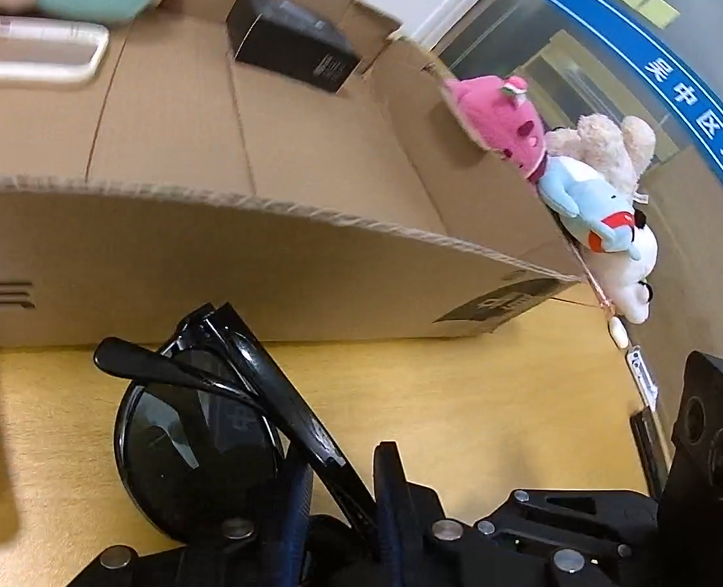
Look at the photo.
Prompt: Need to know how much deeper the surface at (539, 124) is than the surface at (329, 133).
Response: 0.157 m

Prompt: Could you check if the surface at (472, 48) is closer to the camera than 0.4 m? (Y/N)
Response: N

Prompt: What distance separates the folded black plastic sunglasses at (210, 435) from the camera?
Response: 0.099 m

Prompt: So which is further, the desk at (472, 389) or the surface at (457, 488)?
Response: the desk at (472, 389)

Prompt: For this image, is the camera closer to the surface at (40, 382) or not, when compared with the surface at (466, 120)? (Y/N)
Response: Y

